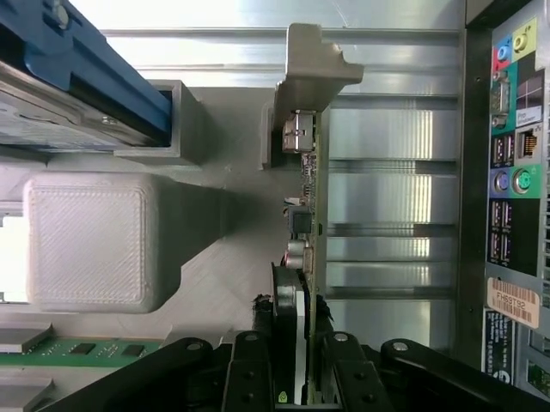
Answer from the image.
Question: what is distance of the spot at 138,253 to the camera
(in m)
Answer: 0.065 meters from the camera.

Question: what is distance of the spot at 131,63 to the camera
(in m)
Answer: 0.209 meters from the camera.

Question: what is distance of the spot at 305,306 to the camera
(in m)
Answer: 0.129 meters from the camera.

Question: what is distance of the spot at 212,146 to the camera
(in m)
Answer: 0.203 meters from the camera.

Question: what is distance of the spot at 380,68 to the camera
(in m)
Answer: 0.207 meters from the camera.

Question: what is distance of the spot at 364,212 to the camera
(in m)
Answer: 0.211 meters from the camera.

